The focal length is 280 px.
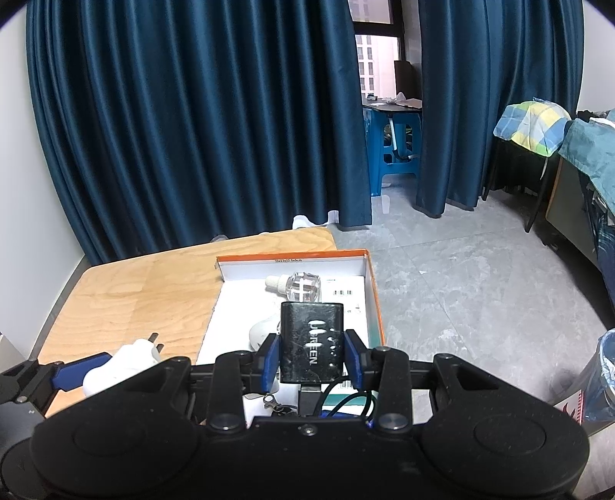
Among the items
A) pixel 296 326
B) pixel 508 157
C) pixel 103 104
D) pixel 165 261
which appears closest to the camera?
pixel 296 326

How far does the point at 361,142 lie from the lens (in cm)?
100.7

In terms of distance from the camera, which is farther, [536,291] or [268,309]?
[536,291]

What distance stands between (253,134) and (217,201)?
0.326 m

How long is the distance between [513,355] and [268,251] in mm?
762

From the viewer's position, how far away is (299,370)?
129 millimetres

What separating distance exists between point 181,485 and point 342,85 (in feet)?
3.520

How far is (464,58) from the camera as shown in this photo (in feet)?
2.707

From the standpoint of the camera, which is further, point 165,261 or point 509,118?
point 509,118

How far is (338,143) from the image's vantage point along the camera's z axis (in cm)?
100.5

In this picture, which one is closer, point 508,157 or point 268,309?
point 268,309

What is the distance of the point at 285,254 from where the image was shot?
42.0cm

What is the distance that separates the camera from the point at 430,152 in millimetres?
1115

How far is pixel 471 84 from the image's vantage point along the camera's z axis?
2.949 ft

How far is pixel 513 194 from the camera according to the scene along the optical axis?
1.443m

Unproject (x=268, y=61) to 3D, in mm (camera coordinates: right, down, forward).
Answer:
(-142, -715, 788)

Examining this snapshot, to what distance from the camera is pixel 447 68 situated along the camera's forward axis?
83.1 cm

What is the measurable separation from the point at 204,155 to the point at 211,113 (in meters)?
0.191

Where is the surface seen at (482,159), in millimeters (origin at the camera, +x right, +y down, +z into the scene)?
(848, -538, 1135)

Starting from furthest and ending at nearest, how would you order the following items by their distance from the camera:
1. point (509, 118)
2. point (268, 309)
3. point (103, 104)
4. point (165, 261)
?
point (509, 118), point (103, 104), point (165, 261), point (268, 309)

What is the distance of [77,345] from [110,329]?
0.259ft

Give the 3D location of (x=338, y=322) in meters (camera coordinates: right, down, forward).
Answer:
(0.014, 0.026, 0.139)

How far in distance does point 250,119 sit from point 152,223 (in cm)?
60.2
